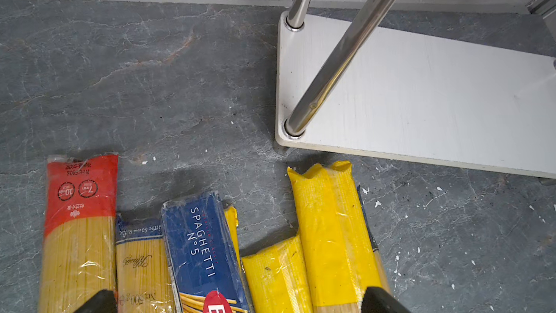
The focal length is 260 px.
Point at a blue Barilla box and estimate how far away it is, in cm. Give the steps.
Position in the image: (215, 299)
Edges: (177, 311), (248, 293)
Size in pixels = √((248 − 177)² + (311 − 293)²) = 73 px
Actual size ≈ 7.3 cm
Distance from the camera = focal length × actual size / size in pixels = 260 × 7.3 / 73 = 26.0 cm
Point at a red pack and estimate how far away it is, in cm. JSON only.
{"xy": [80, 228], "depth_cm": 28.8}
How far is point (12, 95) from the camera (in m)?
0.360
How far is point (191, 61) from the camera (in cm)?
41.2
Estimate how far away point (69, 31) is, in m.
0.401
